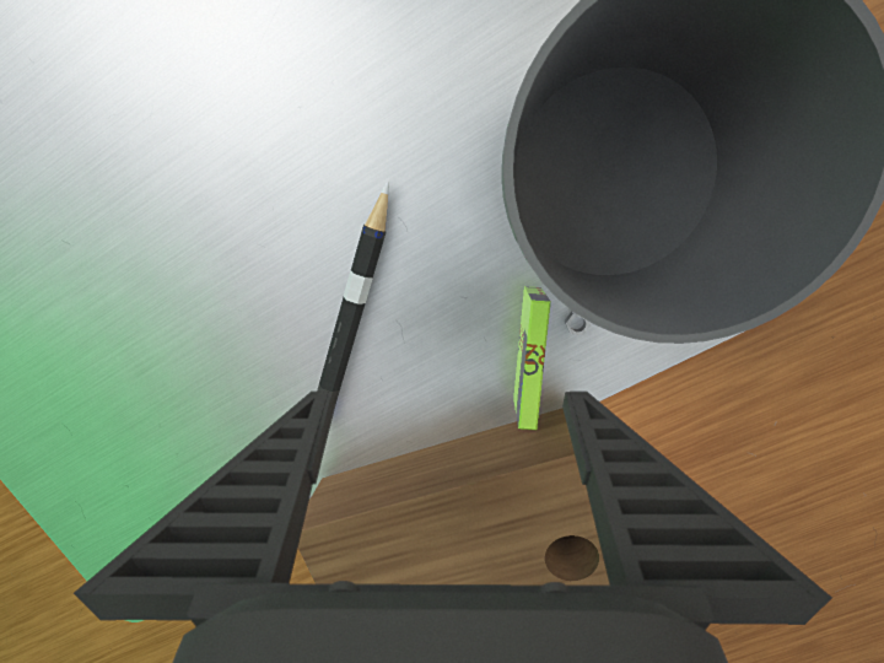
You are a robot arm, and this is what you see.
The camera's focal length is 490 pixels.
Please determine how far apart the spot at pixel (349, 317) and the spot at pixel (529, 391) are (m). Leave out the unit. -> 0.087
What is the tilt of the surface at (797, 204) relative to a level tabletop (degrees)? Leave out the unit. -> 88
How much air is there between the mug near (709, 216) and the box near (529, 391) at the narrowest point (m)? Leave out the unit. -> 0.008
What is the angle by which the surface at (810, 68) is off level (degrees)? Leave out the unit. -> 88
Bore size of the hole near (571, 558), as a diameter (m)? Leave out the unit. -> 0.023
